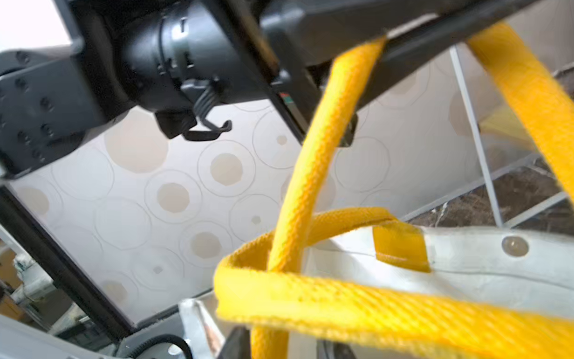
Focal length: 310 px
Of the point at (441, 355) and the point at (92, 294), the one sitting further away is the point at (92, 294).
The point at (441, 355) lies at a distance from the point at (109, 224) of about 63 cm.
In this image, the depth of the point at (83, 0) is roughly 15 cm.
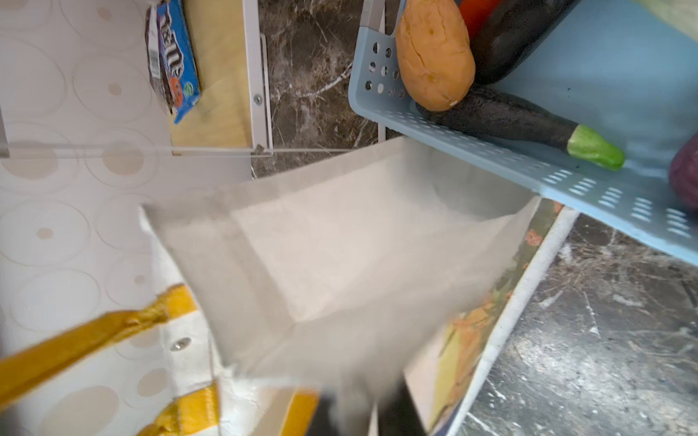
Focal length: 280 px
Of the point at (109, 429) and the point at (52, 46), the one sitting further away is the point at (109, 429).
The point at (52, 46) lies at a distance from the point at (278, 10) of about 35 cm.
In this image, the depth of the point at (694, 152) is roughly 13 cm.
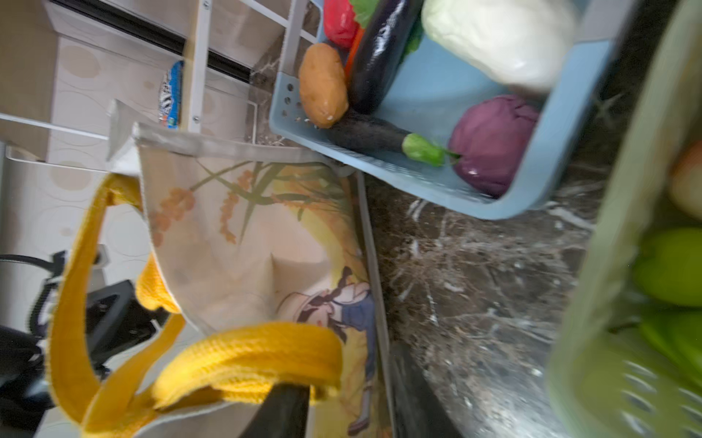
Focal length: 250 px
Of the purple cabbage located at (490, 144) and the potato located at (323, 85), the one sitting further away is the potato.
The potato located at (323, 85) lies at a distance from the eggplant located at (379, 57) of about 6 cm.
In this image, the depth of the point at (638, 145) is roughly 7 cm.
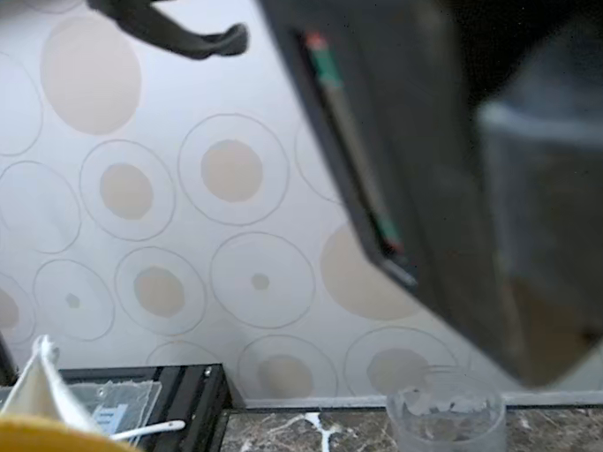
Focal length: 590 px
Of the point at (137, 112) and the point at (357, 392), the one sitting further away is the point at (357, 392).
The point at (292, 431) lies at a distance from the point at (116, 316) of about 22 cm.
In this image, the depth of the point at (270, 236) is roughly 57 cm.
